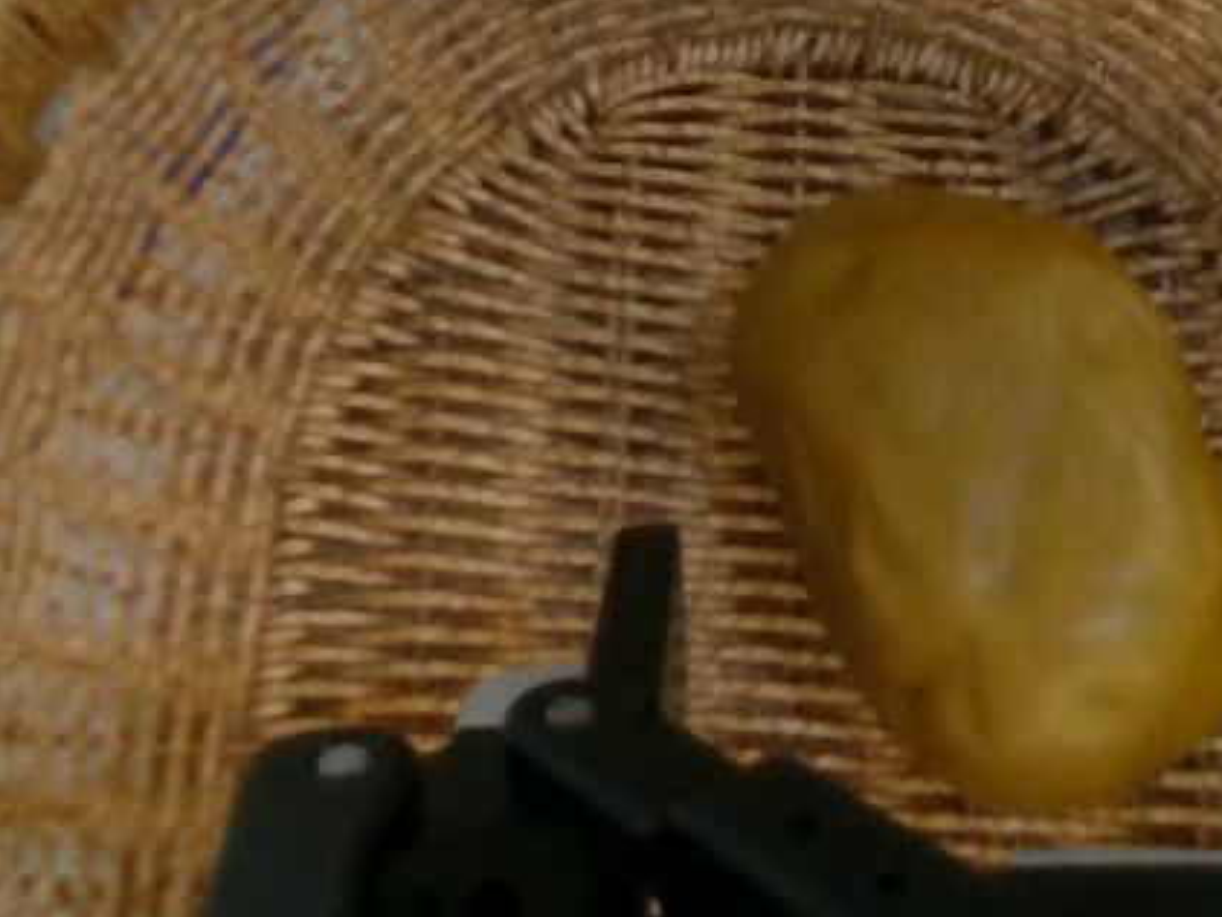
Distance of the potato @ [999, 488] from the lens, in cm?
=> Depth: 22.9 cm.
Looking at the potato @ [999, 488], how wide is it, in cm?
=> Approximately 5.8 cm.
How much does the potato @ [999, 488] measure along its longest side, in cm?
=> It comes to about 9.2 cm.
